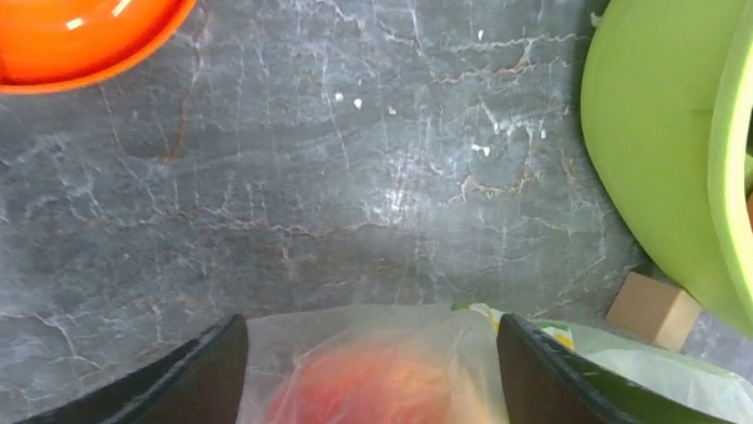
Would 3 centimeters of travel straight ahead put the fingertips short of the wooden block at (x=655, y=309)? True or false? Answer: True
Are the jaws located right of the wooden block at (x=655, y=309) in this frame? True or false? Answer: False
